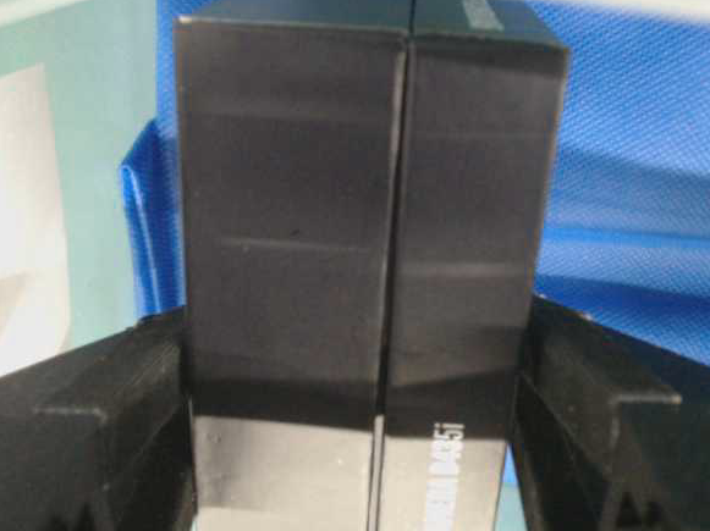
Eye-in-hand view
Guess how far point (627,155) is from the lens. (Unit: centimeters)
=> Close to 19.4 cm.
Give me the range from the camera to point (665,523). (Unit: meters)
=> Depth: 0.079 m.
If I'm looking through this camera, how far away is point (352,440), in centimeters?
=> Its depth is about 12.0 cm.
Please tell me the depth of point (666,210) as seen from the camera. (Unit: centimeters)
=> It's 20.1 cm away.
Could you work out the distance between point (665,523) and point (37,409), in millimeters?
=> I get 71 mm.
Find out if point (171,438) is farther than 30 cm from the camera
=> No
